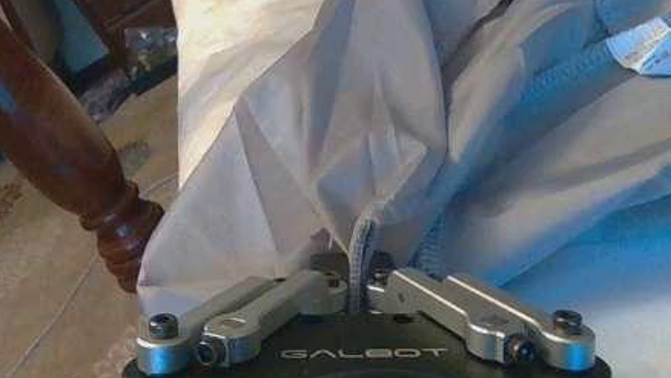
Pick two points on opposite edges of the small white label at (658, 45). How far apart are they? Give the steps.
Real size ≈ 2.5 cm
Opposite edges: (658, 19), (658, 76)
Size in the image = 76 - 19 = 57 px
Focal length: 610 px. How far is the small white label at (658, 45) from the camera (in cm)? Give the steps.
Distance = focal length × real size / size in the image = 610 × 2.5 / 57 = 26.8 cm
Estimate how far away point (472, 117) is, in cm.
24.8
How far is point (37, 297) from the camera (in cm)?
179.1
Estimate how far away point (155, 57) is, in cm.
308.1
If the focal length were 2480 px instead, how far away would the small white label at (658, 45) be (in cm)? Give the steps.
Distance = focal length × real size / size in the image = 2480 × 2.5 / 57 = 108.8 cm
